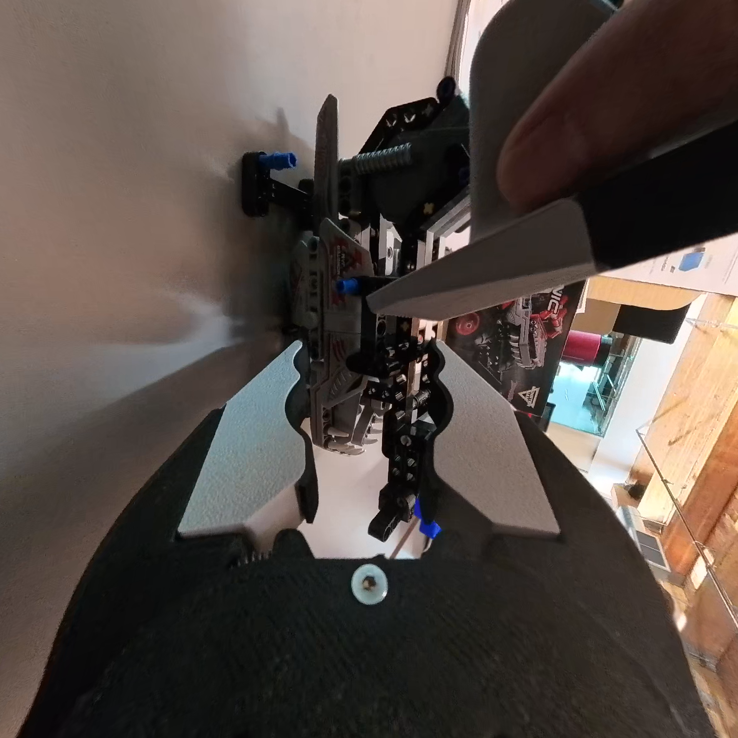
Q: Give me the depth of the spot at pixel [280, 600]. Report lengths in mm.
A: 48mm
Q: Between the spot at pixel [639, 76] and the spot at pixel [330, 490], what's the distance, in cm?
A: 26.6cm
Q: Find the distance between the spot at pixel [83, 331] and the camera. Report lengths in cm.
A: 9.5cm
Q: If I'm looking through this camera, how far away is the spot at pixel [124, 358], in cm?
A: 10.6cm
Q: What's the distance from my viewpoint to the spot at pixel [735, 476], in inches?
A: 161.8in
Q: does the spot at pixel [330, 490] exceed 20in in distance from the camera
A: no
